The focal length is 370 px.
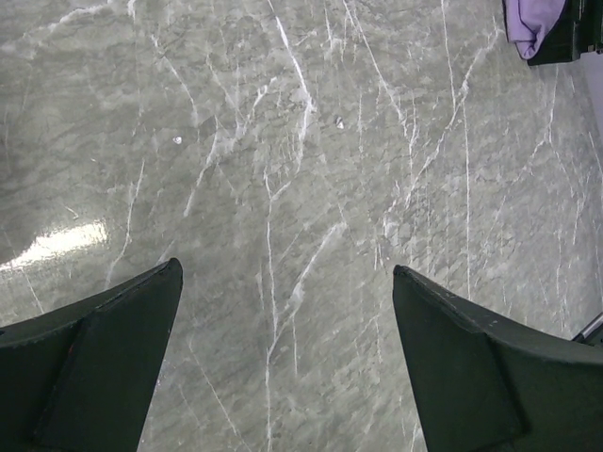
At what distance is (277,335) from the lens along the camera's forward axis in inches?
13.86

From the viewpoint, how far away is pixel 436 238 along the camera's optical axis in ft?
1.523

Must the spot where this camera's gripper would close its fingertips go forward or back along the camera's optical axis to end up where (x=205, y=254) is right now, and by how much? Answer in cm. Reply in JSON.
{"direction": "forward", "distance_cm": 17.7}

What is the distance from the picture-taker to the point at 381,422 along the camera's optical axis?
401 mm

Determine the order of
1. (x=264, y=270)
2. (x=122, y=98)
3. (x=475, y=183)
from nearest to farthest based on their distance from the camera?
(x=122, y=98), (x=264, y=270), (x=475, y=183)

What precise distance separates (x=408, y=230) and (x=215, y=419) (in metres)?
0.290

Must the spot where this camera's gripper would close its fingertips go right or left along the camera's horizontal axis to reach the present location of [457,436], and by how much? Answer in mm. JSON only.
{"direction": "right", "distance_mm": 44}

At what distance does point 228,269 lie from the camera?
0.335m

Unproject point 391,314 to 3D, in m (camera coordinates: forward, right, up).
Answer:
(0.420, 0.104, -0.099)

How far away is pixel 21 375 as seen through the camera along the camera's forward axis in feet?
0.214

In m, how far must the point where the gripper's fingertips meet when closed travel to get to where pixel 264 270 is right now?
0.205

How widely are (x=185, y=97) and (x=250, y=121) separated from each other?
63 mm

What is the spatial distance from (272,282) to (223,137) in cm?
14.4

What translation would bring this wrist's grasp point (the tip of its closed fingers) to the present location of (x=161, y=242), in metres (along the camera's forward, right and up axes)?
(0.160, -0.111, 0.006)

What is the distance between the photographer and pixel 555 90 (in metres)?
0.633

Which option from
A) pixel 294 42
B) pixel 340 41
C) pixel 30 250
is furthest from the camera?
pixel 340 41

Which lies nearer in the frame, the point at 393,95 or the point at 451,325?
the point at 451,325

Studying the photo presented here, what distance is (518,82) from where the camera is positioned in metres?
0.582

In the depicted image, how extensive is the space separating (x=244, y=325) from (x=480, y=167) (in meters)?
0.394

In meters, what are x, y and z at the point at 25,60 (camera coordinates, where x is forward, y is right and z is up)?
(0.274, -0.206, 0.126)

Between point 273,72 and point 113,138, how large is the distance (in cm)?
16.9

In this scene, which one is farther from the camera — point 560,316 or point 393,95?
point 560,316

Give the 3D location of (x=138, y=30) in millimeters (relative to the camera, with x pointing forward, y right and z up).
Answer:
(314, -139, 170)

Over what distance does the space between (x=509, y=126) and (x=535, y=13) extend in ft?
0.555

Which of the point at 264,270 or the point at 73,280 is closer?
the point at 73,280

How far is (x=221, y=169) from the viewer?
1.113ft

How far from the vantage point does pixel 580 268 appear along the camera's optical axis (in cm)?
62.5
